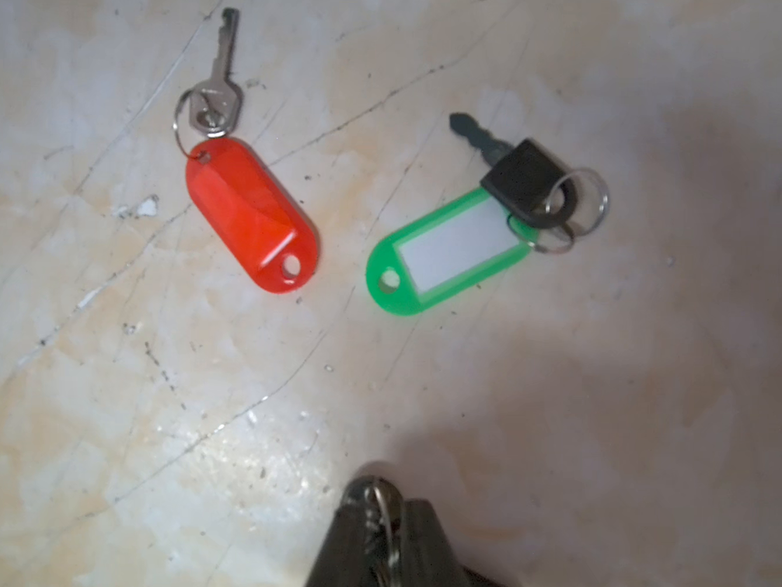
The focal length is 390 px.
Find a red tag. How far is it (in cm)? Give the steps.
Position in the image: (265, 232)
Edges: (197, 144), (305, 282)
Apparent size = sqrt((305 - 197)^2 + (282 - 144)^2) = 175 px
Real size ≈ 5.0 cm
Depth = focal length * real size / apparent size = 390 * 5.0 / 175 = 11.1 cm
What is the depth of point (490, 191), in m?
0.104
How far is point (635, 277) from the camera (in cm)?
10.5
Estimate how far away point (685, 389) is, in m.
0.103
